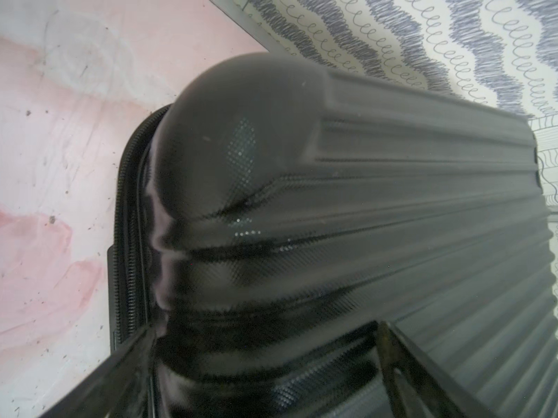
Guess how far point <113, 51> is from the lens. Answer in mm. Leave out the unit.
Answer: 217
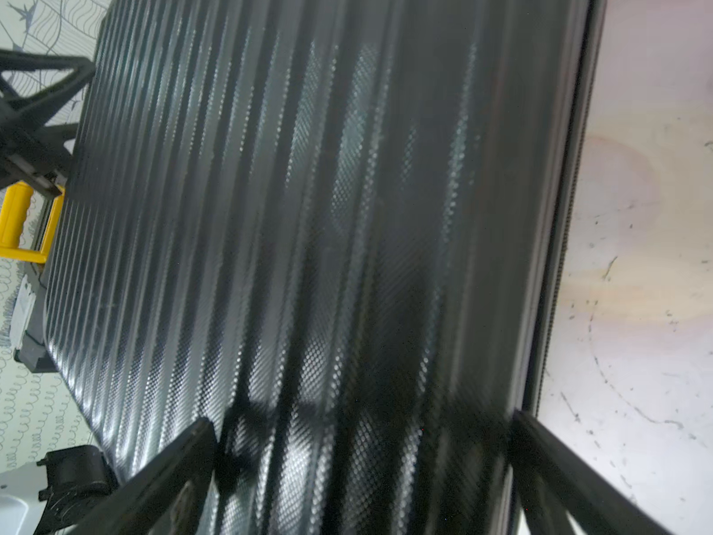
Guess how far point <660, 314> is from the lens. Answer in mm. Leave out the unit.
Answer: 199
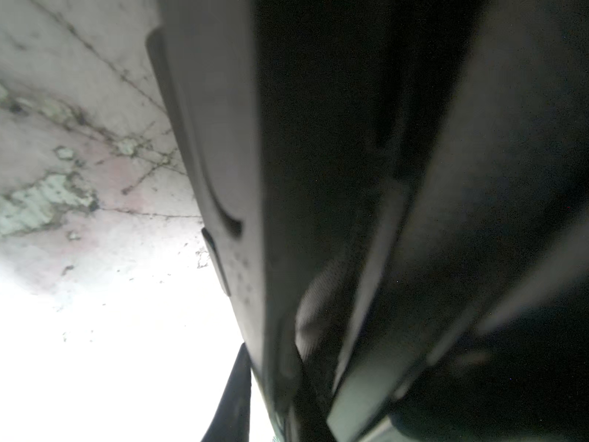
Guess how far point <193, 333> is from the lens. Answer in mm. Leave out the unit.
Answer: 156
